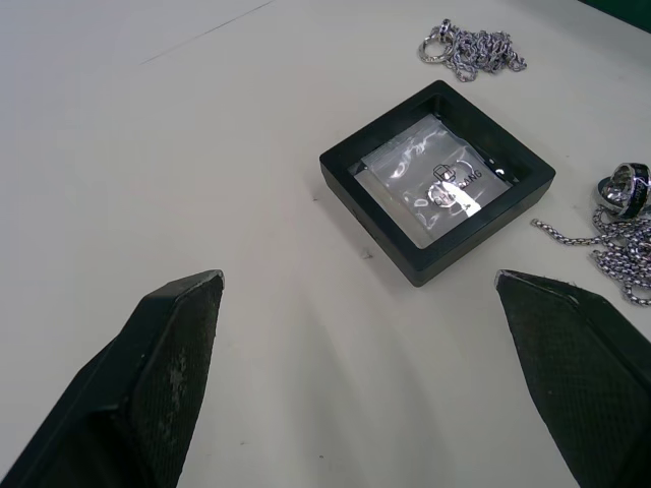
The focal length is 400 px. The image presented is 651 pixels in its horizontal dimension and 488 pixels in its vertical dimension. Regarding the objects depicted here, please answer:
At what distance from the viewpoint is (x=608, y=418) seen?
0.06 metres

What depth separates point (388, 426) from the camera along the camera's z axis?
0.14 m

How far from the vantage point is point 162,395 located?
6.4cm

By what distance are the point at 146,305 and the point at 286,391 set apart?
0.10 meters

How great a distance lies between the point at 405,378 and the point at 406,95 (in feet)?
0.47

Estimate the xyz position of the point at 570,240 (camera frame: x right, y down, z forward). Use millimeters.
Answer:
(98, -1, 159)

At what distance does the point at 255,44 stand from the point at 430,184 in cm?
15.6

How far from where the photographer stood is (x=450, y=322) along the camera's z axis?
0.15m

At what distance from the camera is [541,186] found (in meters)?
0.15

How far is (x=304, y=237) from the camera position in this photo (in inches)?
7.29

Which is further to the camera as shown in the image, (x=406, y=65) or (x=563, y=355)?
(x=406, y=65)

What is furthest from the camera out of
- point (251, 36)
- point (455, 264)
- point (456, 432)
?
point (251, 36)

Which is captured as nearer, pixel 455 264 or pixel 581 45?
pixel 455 264

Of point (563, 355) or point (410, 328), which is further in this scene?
point (410, 328)

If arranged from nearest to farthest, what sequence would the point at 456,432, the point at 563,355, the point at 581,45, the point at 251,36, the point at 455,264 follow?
the point at 563,355 < the point at 456,432 < the point at 455,264 < the point at 581,45 < the point at 251,36

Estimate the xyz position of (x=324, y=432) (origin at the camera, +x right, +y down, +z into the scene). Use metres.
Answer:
(0.000, 0.069, 0.146)

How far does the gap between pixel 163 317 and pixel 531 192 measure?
141 mm

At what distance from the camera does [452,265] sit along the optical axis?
0.543 feet

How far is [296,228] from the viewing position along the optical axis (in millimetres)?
188

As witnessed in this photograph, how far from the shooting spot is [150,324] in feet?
0.22

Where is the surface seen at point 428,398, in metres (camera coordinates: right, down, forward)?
(0.037, 0.056, 0.144)

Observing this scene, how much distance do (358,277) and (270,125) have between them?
103 mm

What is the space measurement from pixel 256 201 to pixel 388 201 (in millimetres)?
65
